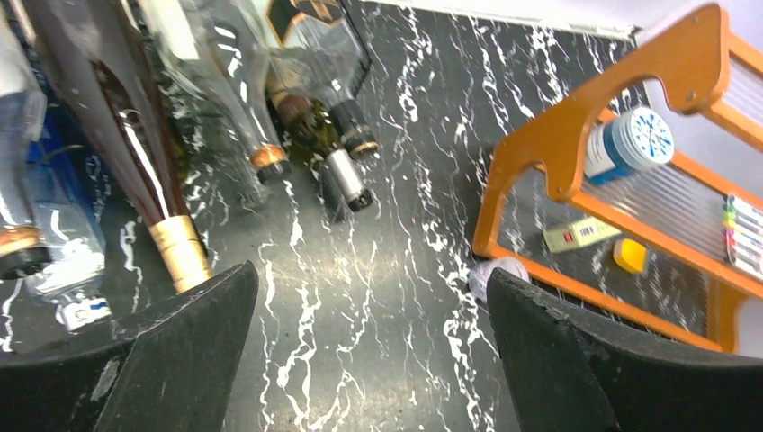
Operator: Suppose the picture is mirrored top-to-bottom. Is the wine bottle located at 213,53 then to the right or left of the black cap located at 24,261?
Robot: Right
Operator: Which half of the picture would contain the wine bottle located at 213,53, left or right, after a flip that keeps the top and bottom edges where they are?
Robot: Right
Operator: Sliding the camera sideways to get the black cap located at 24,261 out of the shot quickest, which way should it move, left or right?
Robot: Right
